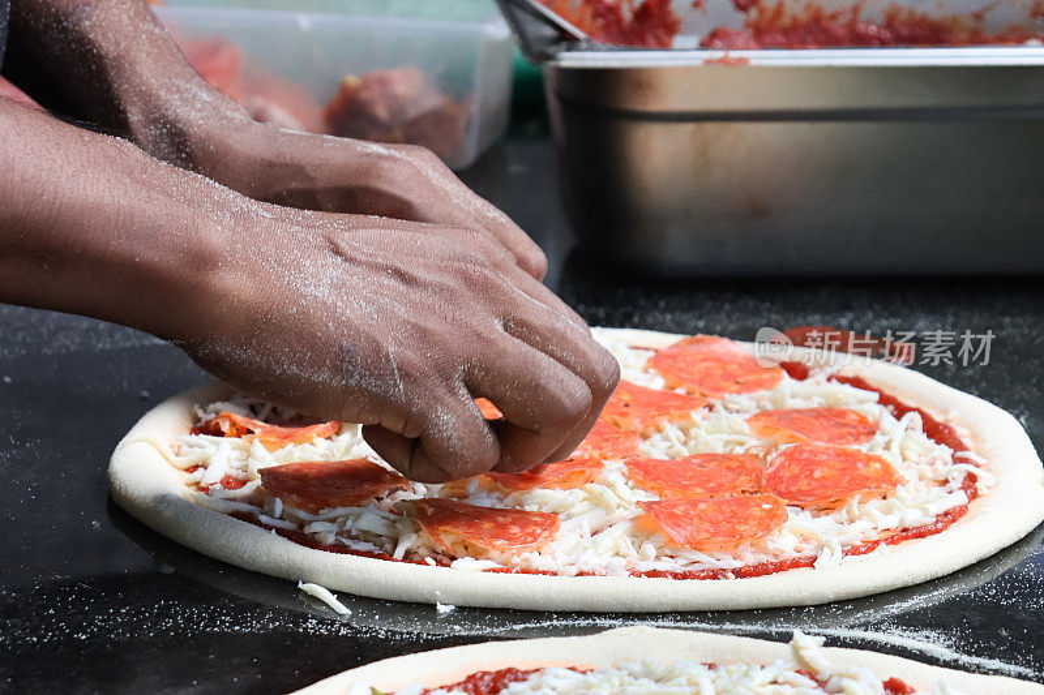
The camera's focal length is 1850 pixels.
Operator: Which is nearest the camera out of the pepperoni slice at pixel <483, 524> and the spot at pixel <794, 127>?
Robot: The pepperoni slice at pixel <483, 524>
Operator: Is the spot at pixel <688, 586> more in the foreground than the spot at pixel <1026, 389>? Yes or no?
Robot: Yes
Operator: Estimate depth: the spot at pixel <570, 533>. In cm, please.
Robot: 55.4 centimetres
Operator: I need the actual distance from the spot at pixel <688, 586> to the pepperoni slice at pixel <483, 524>, not the on-screen one. In cm, please.
Robot: 6.6 centimetres
Operator: What is the Euclidean distance between the spot at pixel <794, 127> and the spot at pixel <570, 533> (cm)?
Robot: 26.9 centimetres
